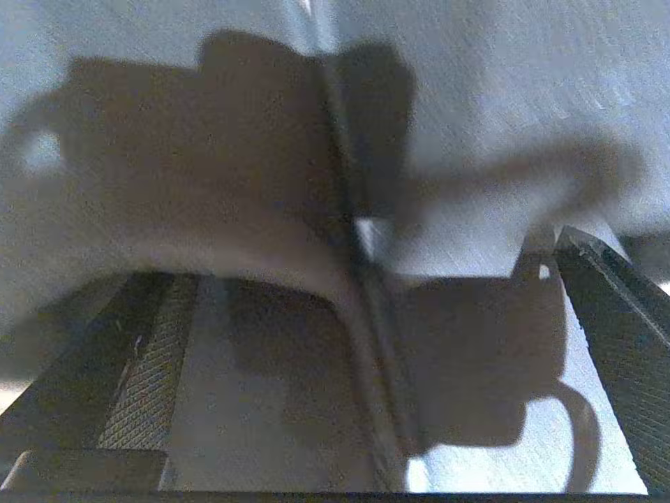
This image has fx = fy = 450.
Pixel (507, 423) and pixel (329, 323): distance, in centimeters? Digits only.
6.9
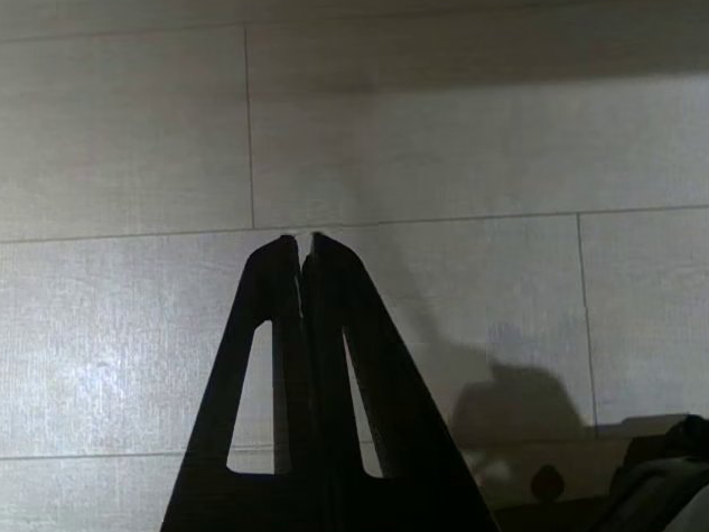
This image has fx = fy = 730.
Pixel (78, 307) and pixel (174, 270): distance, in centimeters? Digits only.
9.3
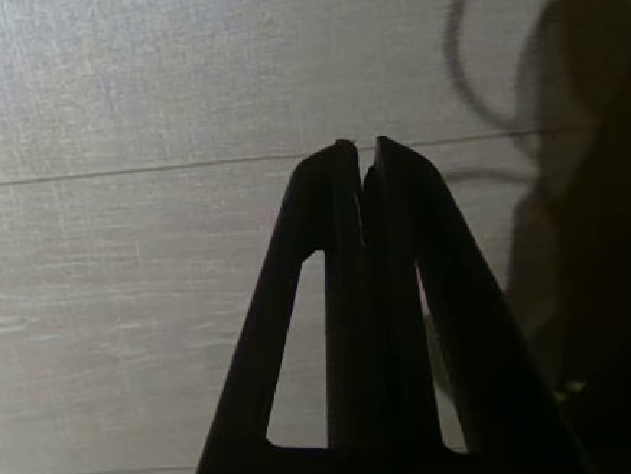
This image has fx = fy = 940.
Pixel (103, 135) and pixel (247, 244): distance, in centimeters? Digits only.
9.5
